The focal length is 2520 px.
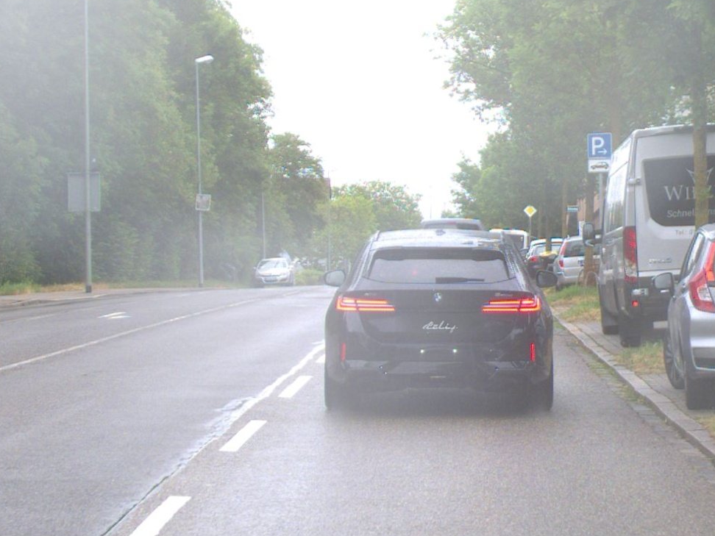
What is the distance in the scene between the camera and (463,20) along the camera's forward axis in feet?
177

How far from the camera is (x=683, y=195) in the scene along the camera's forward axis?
2986cm

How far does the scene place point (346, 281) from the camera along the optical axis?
22.6m

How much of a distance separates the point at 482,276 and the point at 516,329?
0.49 metres

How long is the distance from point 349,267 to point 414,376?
39.2 inches

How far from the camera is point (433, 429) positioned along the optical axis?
1924 centimetres

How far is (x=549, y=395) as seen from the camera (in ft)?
64.7

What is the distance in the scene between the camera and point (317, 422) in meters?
19.7

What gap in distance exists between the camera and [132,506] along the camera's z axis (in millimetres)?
13459

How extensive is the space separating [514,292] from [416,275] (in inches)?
30.8

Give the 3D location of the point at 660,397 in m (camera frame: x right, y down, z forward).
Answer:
(2.70, 1.14, 22.34)

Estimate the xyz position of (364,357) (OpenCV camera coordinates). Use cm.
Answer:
(5, 70, 1980)

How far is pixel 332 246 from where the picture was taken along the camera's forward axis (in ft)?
64.5

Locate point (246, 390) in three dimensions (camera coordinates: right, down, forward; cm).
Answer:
(-102, 112, 2327)

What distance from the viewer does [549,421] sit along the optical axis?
19726mm

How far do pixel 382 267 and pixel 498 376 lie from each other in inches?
49.1
